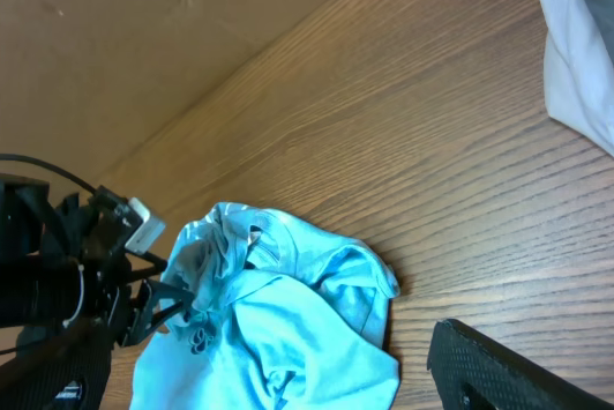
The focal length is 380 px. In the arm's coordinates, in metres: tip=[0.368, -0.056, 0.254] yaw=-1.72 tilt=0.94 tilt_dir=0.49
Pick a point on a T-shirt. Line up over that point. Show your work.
T-shirt: at (274, 330)
Spot straight below the gripper: (483, 318)
Gap right in the image: about -0.192 m
Gap up in the image: about -0.015 m
Image right, in the arm's axes = (cos(yaw), sin(yaw)) = (cos(-1.72), sin(-1.72)) = (-0.149, -0.989)
Image up, in the arm's axes = (-sin(yaw), cos(yaw)) = (0.989, -0.149)
Move = gap right * image right + gap up * image up = -0.192 * (-0.149, -0.989) + (-0.015) * (0.989, -0.149) = (0.014, 0.192) m
New position = tip + move = (0.368, -0.056) + (0.014, 0.192) = (0.382, 0.136) m
Length of the move = sqrt(0.014^2 + 0.192^2) = 0.193 m
Lined up already (within 0.02 m)? 0.193 >= 0.02, so no
